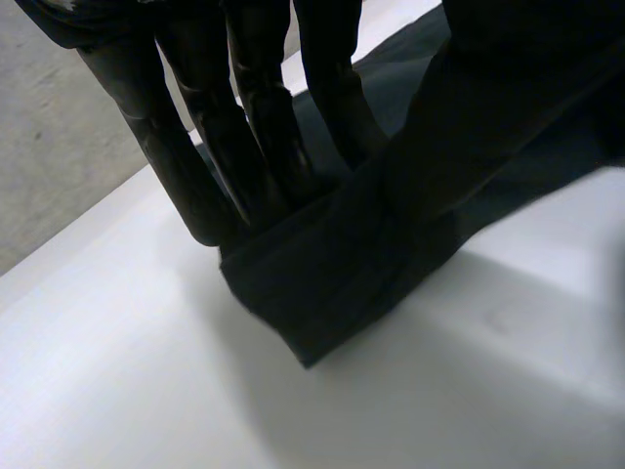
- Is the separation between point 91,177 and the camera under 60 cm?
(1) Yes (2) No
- (1) Yes
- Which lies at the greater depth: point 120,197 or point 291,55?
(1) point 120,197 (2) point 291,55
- (2) point 291,55
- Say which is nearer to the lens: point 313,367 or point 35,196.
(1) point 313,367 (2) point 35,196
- (1) point 313,367
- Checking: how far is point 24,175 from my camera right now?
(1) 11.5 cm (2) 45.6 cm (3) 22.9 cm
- (2) 45.6 cm
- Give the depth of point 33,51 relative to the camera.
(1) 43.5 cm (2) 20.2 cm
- (1) 43.5 cm
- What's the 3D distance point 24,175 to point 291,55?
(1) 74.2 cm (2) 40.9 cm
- (2) 40.9 cm
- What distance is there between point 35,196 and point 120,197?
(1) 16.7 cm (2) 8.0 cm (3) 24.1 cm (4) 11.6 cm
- (4) 11.6 cm
